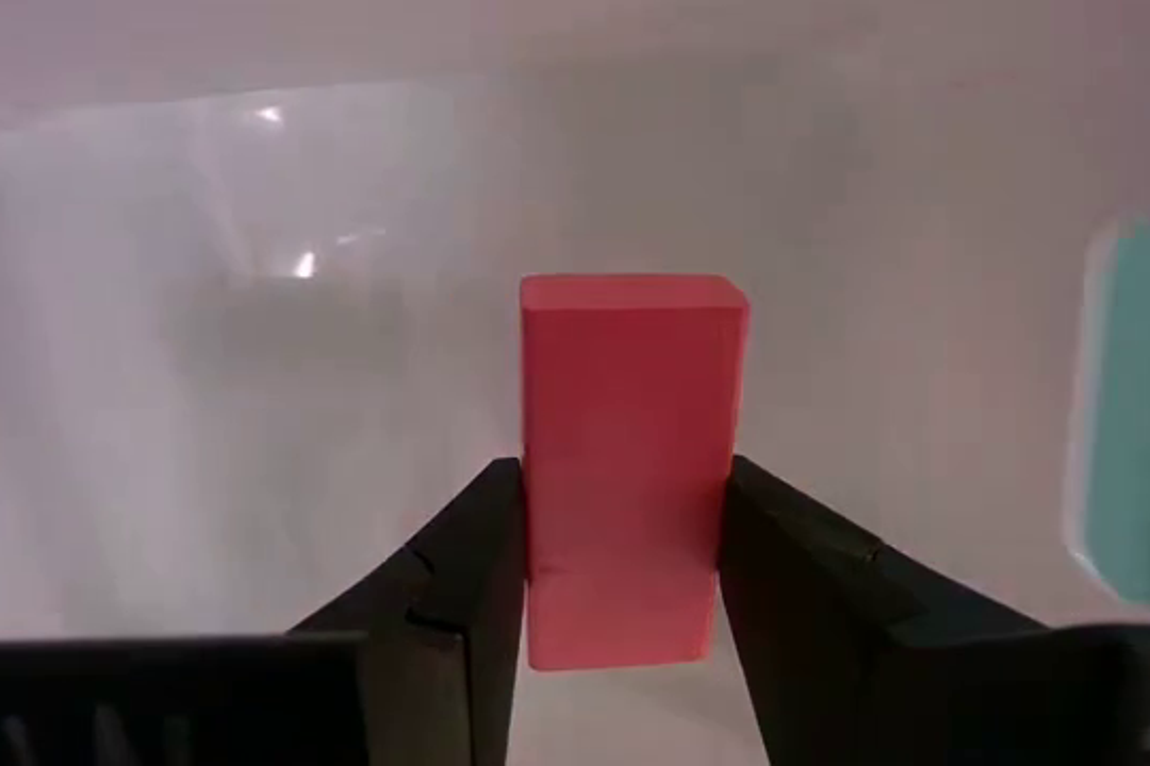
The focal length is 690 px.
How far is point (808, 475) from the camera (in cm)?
15.5
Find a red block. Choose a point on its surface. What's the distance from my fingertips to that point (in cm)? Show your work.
Where the fingertips would meet: at (633, 495), depth ≈ 10.9 cm
Red block: at (631, 339), depth ≈ 8.5 cm
Ahead = object depth − fingertip depth = 8.5 − 10.9 = -2.4 cm
Right of the fingertips ≈ -0.3 cm
Down from the fingertips ≈ -2.3 cm
Total distance = √(ahead² + right² + down²) = √((-2.4)² + (-0.3)² + (-2.3)²) = 3.3 cm
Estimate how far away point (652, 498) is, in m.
0.094
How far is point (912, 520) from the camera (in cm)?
16.2
